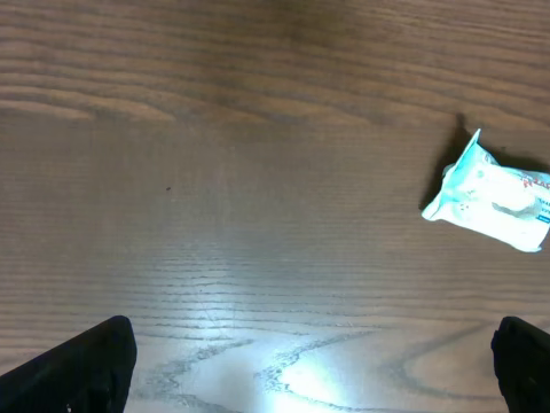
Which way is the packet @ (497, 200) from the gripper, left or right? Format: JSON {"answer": "right"}
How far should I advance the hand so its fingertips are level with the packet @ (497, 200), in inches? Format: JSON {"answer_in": 8.2}
